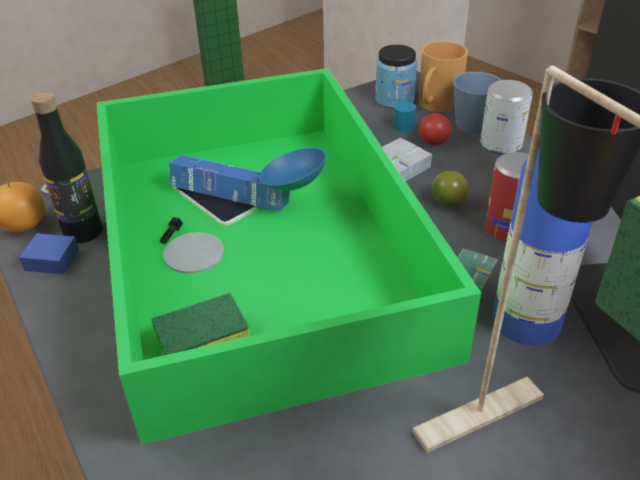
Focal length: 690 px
**Question:** Looking at this photo, would you say the cylinder located at (404, 117) is nearer to the camera than the box located at (225, 182)?
**Answer:** No.

**Question:** For this image, determine the depth of the cup located at (584, 153). Give it in meters.
**Answer:** Close to 0.499 m.

**Question:** Say the depth of the spot at pixel (65, 239). Give it in meters.
**Answer:** The depth is 1.012 m.

